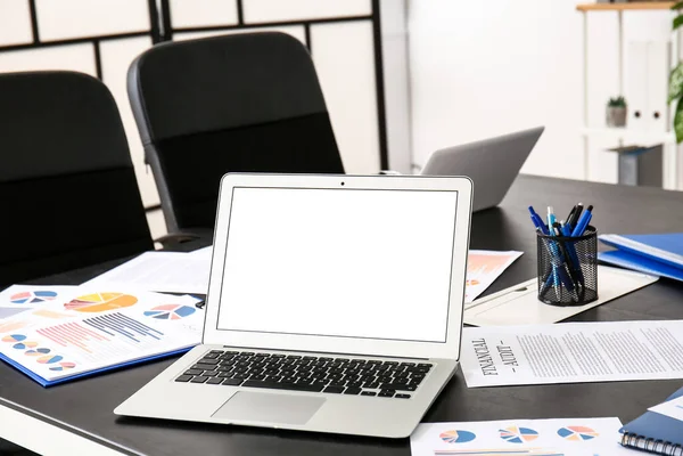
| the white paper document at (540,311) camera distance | 1.95 metres. |
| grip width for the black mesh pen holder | 0.08 metres. |
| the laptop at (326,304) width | 0.38 metres. |
